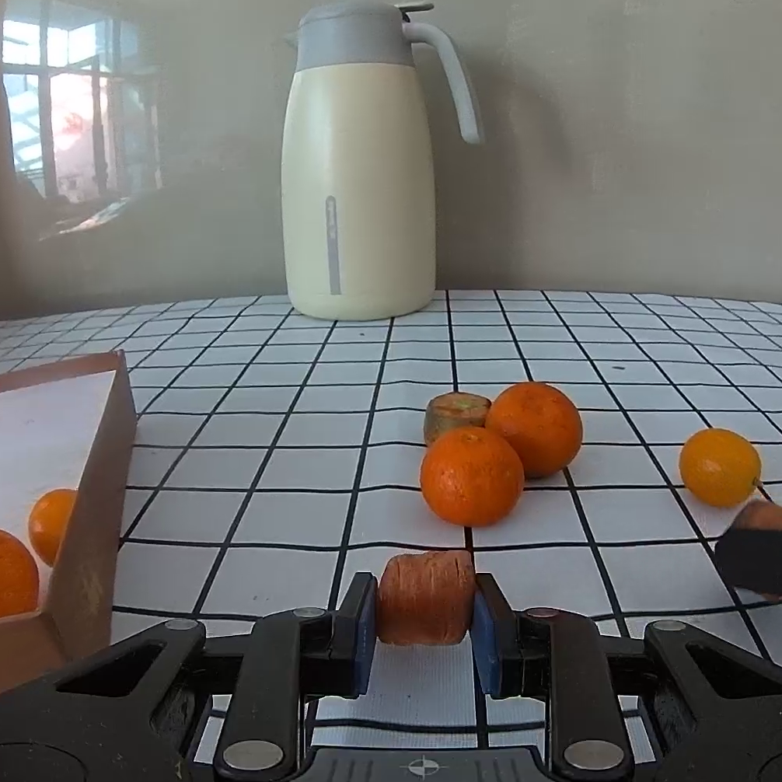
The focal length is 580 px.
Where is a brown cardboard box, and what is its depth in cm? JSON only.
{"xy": [102, 487], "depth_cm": 19.9}
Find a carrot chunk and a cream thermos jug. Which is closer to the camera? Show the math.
Carrot chunk: pixel (425, 597), depth ≈ 13.5 cm
Cream thermos jug: pixel (359, 168), depth ≈ 41.2 cm
Comparison: 13.5 < 41.2
Closer to the camera: carrot chunk
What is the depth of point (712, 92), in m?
0.48
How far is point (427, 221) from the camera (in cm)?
47.0
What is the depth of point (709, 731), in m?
0.06
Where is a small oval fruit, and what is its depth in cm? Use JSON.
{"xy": [720, 467], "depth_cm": 22.1}
